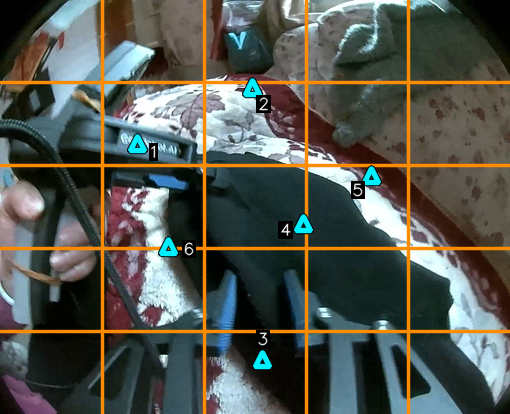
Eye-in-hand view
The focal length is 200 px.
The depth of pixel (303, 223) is 14.3 cm.
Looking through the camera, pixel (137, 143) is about 8.0 cm away.
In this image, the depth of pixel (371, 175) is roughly 28.2 cm.
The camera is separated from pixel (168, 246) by 18.0 cm.
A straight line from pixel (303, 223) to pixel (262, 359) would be 10.1 cm long.
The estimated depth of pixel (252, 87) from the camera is 43.3 cm.
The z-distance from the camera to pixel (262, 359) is 10.9 cm.
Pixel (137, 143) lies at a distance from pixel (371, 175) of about 32.5 cm.
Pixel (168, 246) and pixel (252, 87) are 47.3 cm apart.
